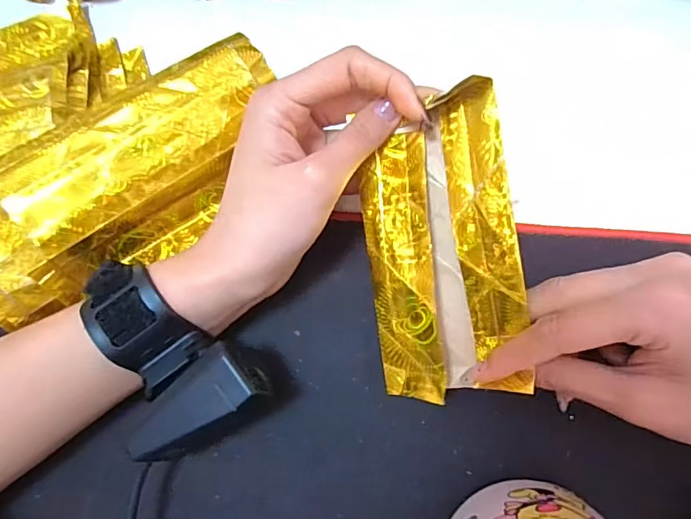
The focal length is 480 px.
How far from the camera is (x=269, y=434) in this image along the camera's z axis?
255 millimetres

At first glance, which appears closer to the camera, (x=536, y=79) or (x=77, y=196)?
(x=77, y=196)

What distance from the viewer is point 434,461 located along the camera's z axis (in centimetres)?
24.4

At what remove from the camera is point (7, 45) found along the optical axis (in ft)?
1.001

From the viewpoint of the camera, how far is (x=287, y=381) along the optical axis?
10.12 inches

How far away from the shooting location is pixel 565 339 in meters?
0.199

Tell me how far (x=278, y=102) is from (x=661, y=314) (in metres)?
0.173

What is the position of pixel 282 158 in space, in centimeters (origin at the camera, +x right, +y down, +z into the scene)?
(-2.8, -4.5, 21.1)

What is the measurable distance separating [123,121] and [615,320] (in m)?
0.236

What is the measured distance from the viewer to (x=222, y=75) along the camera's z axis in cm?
23.8

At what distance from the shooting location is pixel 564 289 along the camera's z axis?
0.697 feet

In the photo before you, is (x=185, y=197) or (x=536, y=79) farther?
(x=536, y=79)

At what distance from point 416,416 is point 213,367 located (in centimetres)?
10.8

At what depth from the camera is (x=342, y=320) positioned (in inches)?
10.25

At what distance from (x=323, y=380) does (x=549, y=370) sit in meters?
0.113

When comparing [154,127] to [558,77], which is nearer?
[154,127]

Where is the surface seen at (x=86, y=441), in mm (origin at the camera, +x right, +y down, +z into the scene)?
(-141, 99, 259)

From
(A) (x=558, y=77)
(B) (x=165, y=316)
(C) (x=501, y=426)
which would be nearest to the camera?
(B) (x=165, y=316)

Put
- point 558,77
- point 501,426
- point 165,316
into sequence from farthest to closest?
point 558,77 → point 501,426 → point 165,316

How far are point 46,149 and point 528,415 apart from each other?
10.65 inches

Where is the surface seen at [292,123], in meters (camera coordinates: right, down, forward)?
(-0.024, -0.060, 0.210)

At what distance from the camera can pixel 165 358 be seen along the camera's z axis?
22.4cm
